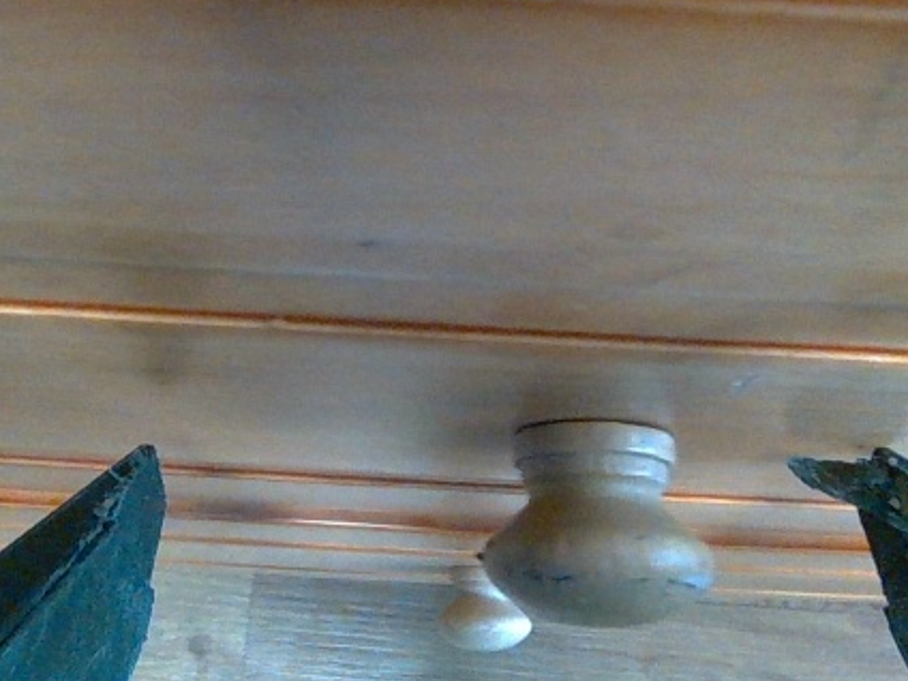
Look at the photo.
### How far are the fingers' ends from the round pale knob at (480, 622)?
Roughly 14.3 centimeters.

